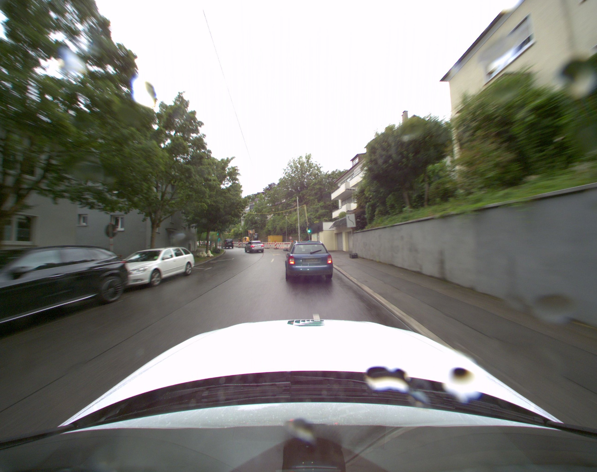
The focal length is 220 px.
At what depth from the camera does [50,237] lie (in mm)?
10634

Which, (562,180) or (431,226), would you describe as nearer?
(562,180)

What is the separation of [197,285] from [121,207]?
1157cm

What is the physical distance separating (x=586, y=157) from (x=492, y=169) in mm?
2045

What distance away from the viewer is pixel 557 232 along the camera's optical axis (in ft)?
12.2

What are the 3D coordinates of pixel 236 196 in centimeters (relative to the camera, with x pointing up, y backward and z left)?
(365, -2134, 632)

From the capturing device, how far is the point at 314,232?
1167 inches

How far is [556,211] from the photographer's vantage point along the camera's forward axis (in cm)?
371

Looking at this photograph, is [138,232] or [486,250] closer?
[486,250]

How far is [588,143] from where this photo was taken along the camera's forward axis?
13.6 feet

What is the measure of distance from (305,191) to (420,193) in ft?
111

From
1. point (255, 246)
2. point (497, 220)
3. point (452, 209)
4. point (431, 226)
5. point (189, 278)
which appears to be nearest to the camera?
point (497, 220)

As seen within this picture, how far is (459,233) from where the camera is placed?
19.5 ft

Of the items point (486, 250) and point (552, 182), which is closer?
point (552, 182)

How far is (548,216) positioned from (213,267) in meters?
14.3

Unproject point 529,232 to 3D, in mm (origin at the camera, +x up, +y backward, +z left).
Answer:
(42, -4155, -4225)

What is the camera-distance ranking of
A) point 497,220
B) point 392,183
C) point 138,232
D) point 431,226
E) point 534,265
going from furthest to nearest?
point 138,232, point 392,183, point 431,226, point 497,220, point 534,265

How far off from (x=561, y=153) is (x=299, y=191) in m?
50.2

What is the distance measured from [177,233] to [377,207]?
2065 centimetres

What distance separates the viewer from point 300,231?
37.4m

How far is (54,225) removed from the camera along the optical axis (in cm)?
1083

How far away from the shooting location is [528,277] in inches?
164

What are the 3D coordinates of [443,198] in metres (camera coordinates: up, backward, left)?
(1.48, -9.21, -5.78)
